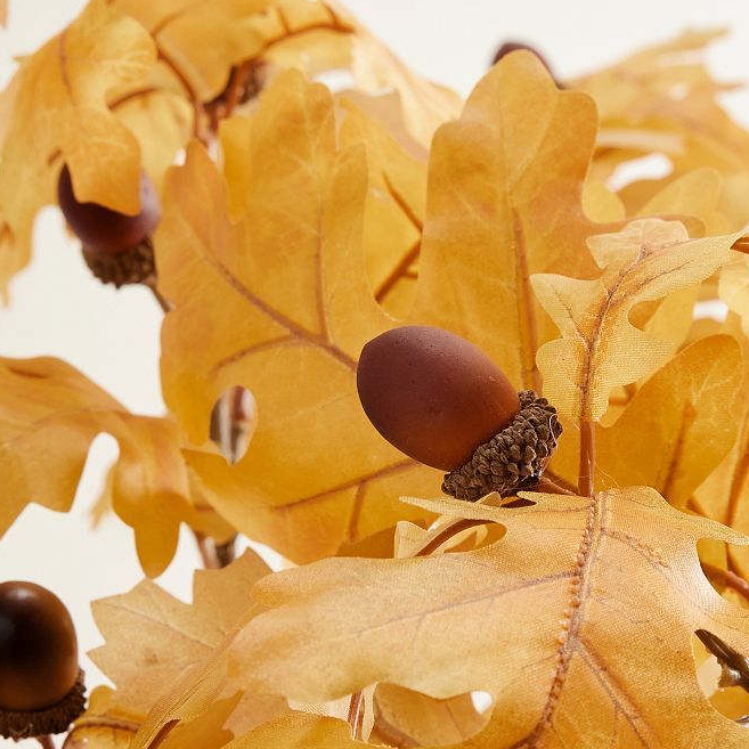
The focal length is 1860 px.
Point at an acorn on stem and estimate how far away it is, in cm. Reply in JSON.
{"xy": [455, 410], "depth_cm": 26.5}
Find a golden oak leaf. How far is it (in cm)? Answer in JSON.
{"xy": [282, 332], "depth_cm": 31.9}
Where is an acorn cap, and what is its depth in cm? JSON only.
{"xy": [510, 453], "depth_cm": 26.9}
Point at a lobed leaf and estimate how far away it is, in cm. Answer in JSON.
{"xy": [51, 453], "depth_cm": 35.4}
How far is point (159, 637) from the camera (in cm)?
32.4
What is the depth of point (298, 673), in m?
0.23
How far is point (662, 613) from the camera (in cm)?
24.4
